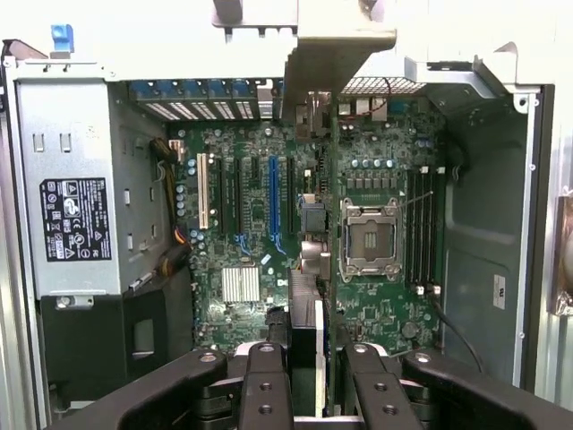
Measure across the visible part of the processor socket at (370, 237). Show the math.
Physical size ≈ 8.3 cm
Endpoints: (370, 206), (370, 274)
Apparent size = 274 − 206 = 68 px
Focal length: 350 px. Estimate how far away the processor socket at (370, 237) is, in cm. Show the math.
Depth = focal length × physical size ÷ apparent size = 350 × 8.3 ÷ 68 = 42.7 cm
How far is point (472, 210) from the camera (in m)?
0.37
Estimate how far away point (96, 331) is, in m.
0.28
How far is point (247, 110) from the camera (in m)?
0.35
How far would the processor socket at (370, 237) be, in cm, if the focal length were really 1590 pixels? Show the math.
Depth = focal length × physical size ÷ apparent size = 1590 × 8.3 ÷ 68 = 194.1 cm
